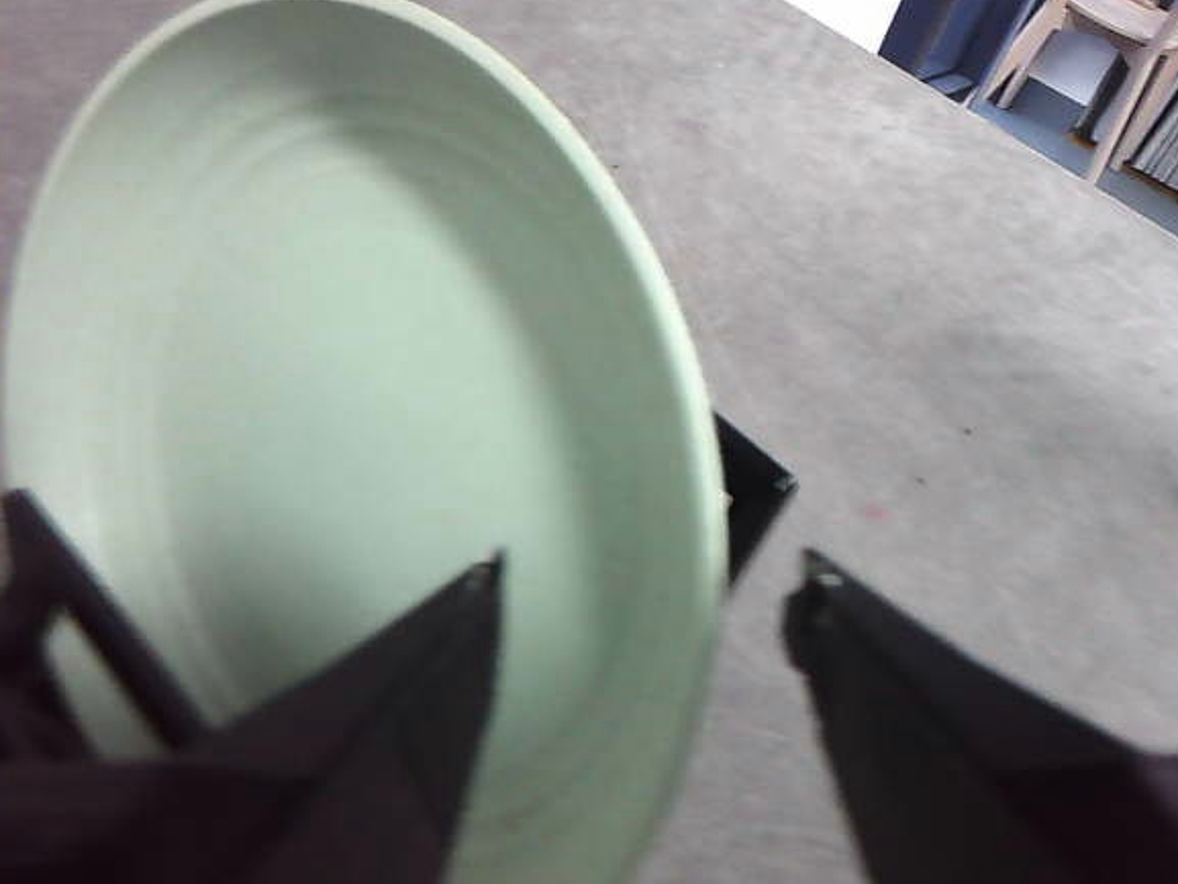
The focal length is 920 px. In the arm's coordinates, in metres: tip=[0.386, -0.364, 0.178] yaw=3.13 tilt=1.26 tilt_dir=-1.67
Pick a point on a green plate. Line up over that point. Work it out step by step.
Green plate: at (352, 395)
Spot straight below the gripper: (564, 796)
Error right in the picture ≈ -0.061 m
Error up in the picture ≈ 0.089 m
Picture right, in the arm's axes = (cos(yaw), sin(yaw)) = (cos(3.13), sin(3.13)) = (-1.000, 0.012)
Picture up, in the arm's axes = (-sin(yaw), cos(yaw)) = (-0.012, -1.000)
Move = error right × picture right + error up × picture up = -0.061 × (-1.000, 0.012) + 0.089 × (-0.012, -1.000) = (0.060, -0.090) m
Target = tip + move = (0.386, -0.364) + (0.060, -0.090) = (0.446, -0.454) m
Length of the move = √(0.060² + (-0.090)²) = 0.108 m
Lined up already (within 0.02 m)? 0.108 ≥ 0.02, so no
